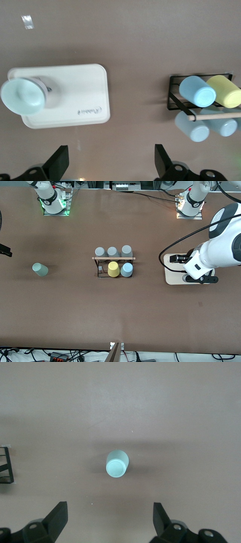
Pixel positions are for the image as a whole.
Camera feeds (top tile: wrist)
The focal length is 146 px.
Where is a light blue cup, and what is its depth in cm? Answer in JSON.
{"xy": [198, 91], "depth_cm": 37.4}
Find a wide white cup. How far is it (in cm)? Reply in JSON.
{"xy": [22, 96], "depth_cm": 46.8}
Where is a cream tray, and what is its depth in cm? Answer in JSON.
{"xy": [76, 94], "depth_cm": 50.3}
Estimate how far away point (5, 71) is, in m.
0.454
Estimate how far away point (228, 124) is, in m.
0.414
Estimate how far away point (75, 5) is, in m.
0.406
